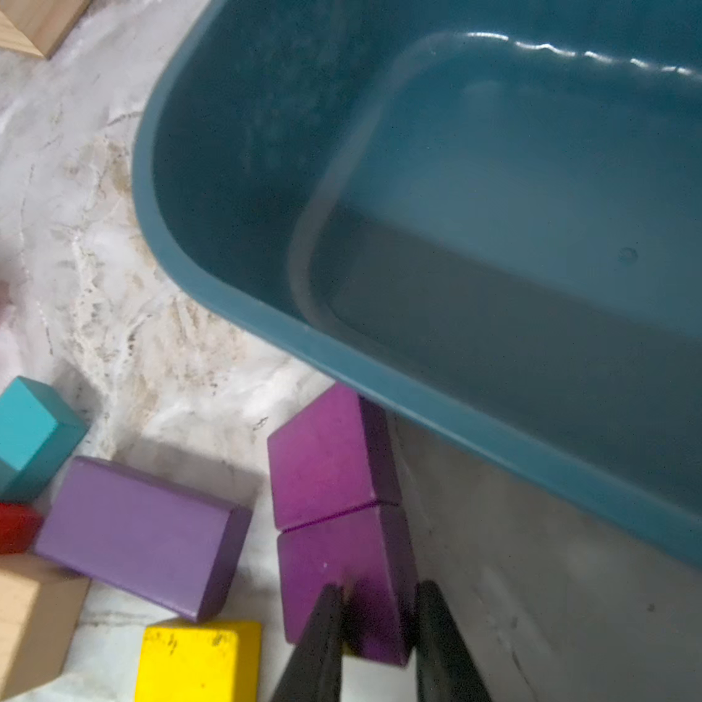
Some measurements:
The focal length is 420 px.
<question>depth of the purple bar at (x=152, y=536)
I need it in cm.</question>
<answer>12.4</answer>
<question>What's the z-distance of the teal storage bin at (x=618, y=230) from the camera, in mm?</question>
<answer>137</answer>
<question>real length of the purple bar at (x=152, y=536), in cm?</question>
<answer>6.2</answer>
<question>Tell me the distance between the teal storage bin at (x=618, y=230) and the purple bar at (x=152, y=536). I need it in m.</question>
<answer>0.172</answer>
